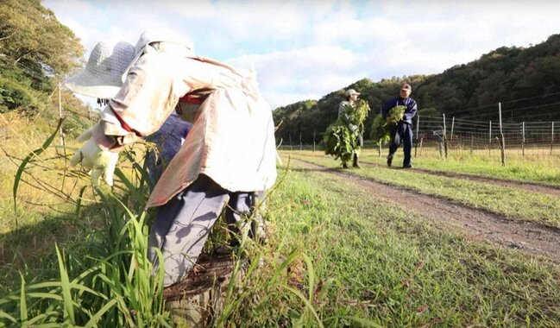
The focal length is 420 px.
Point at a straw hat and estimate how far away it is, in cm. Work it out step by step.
Pixel: (103, 70)
Opposite edges: (79, 93), (128, 43)
Apparent span = sqrt((128 - 79)^2 + (93 - 43)^2) = 70 px
True span ≈ 30.1 cm
Distance = focal length * true span / apparent span = 420 * 30.1 / 70 = 180.6 cm
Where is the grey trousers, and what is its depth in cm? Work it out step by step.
Pixel: (192, 224)
Opposite edges: (154, 271), (226, 190)
Apparent span = sqrt((226 - 154)^2 + (271 - 190)^2) = 108 px
True span ≈ 40.5 cm
Distance = focal length * true span / apparent span = 420 * 40.5 / 108 = 157.5 cm
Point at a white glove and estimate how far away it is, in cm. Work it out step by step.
Pixel: (95, 159)
Opposite edges: (78, 136), (112, 185)
Apparent span = sqrt((112 - 78)^2 + (185 - 136)^2) = 60 px
True span ≈ 20.8 cm
Distance = focal length * true span / apparent span = 420 * 20.8 / 60 = 145.6 cm
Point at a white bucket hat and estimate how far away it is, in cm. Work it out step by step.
Pixel: (159, 38)
Opposite edges: (122, 72), (188, 40)
Apparent span = sqrt((188 - 122)^2 + (72 - 40)^2) = 73 px
True span ≈ 30.0 cm
Distance = focal length * true span / apparent span = 420 * 30.0 / 73 = 172.6 cm
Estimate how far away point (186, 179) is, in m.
1.504
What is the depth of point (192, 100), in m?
1.708
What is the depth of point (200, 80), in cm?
161.9
